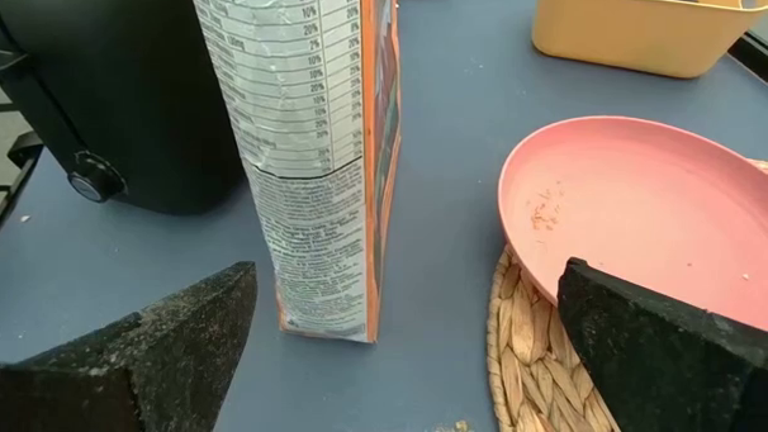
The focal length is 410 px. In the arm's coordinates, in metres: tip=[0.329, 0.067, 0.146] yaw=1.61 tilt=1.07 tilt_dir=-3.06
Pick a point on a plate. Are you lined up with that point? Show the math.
Plate: pixel (641, 217)
Spot straight below the gripper: (405, 418)
Error right in the picture ~ 0.175 m
Error up in the picture ~ 0.124 m
Picture right, in the arm's axes = (cos(yaw), sin(yaw)) = (cos(1.61), sin(1.61)) = (-0.039, 0.999)
Picture up, in the arm's axes = (-sin(yaw), cos(yaw)) = (-0.999, -0.039)
Move = error right * picture right + error up * picture up = 0.175 * (-0.039, 0.999) + 0.124 * (-0.999, -0.039) = (-0.131, 0.170) m
Target = tip + move = (0.329, 0.067) + (-0.131, 0.170) = (0.198, 0.237) m
Length of the move = sqrt((-0.131)**2 + 0.170**2) = 0.215 m
Lined up (within 0.02 m)? 0.215 >= 0.02, so no
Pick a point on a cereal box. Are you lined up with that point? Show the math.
Cereal box: pixel (318, 141)
Spot straight below the gripper: (405, 418)
Error right in the picture ~ -0.020 m
Error up in the picture ~ 0.028 m
Picture right, in the arm's axes = (cos(yaw), sin(yaw)) = (cos(1.61), sin(1.61)) = (-0.039, 0.999)
Picture up, in the arm's axes = (-sin(yaw), cos(yaw)) = (-0.999, -0.039)
Move = error right * picture right + error up * picture up = -0.020 * (-0.039, 0.999) + 0.028 * (-0.999, -0.039) = (-0.027, -0.021) m
Target = tip + move = (0.329, 0.067) + (-0.027, -0.021) = (0.302, 0.046) m
Length of the move = sqrt((-0.027)**2 + (-0.021)**2) = 0.034 m
Lined up (within 0.02 m)? 0.034 >= 0.02, so no
